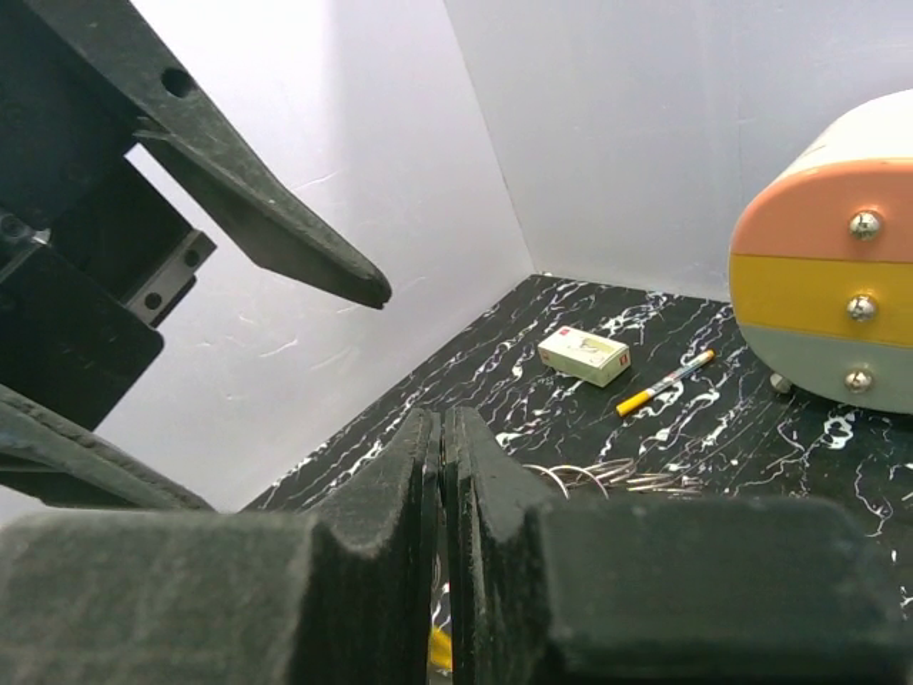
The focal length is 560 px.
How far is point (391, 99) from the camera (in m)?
0.821
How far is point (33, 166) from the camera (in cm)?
15.1
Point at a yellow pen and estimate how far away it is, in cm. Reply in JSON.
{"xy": [645, 396], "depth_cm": 65.2}
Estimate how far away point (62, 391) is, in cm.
16.8
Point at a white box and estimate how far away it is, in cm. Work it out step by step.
Position in the image: (591, 357)
Edges: (544, 342), (624, 369)
Size in pixels = √((624 - 544)² + (369 - 342)²) = 84 px
Physical size ≈ 11.4 cm
Distance = focal length · physical size / size in pixels = 560 · 11.4 / 84 = 76.0 cm
